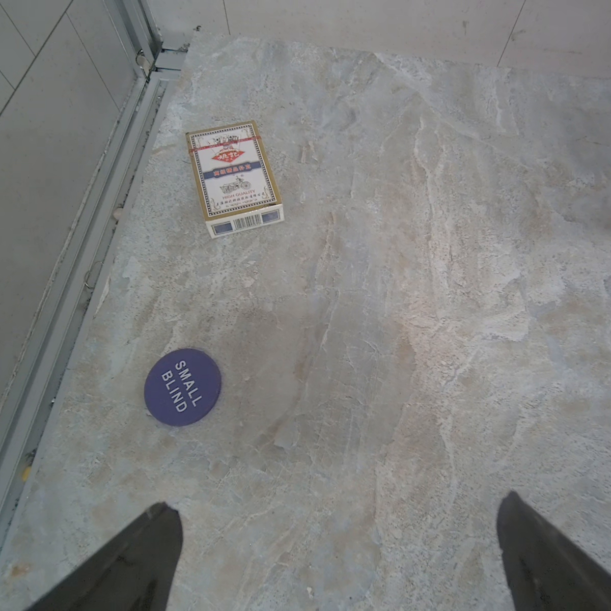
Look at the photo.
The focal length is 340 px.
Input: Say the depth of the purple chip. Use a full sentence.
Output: Along the camera's viewing axis, the purple chip is 0.219 m out.
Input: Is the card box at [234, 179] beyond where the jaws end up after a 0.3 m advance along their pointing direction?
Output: No
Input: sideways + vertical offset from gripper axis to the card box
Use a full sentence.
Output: The gripper is lined up with the card box once it moves 0.083 m left and 0.059 m up.
